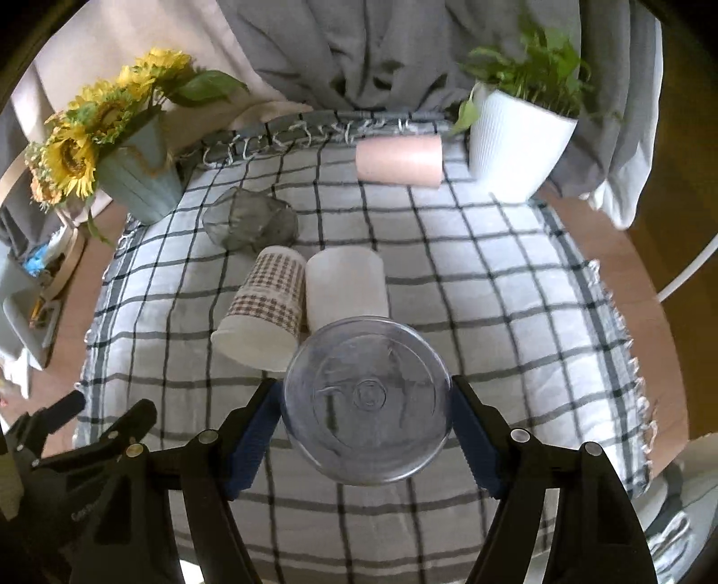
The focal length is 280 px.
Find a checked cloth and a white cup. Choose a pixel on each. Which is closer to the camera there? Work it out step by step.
Checked cloth: at (493, 287), depth ≈ 26.3 cm
White cup: at (348, 287), depth ≈ 20.2 cm
Comparison: 20.2 < 26.3
Closer to the camera: white cup
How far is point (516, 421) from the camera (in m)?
0.20
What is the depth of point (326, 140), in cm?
39.4
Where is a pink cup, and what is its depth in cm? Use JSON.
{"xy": [399, 161], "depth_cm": 29.7}
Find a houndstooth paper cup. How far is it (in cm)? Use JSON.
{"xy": [264, 310], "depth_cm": 18.9}
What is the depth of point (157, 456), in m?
0.06
